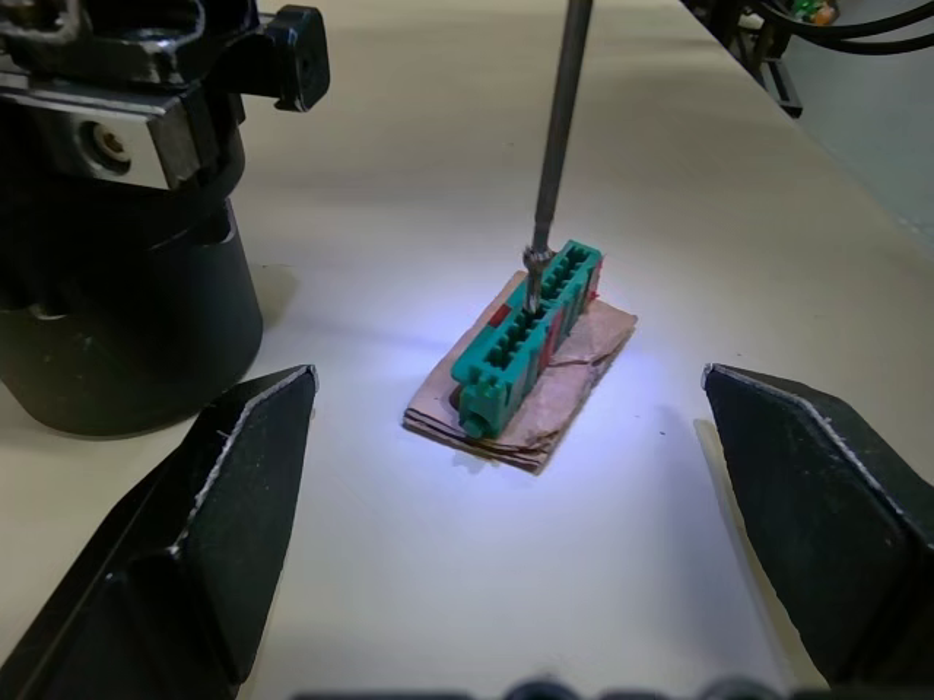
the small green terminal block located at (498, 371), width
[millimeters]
13
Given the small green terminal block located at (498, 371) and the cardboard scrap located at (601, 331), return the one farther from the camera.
cardboard scrap
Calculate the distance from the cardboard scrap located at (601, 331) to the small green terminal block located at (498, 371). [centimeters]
3.5
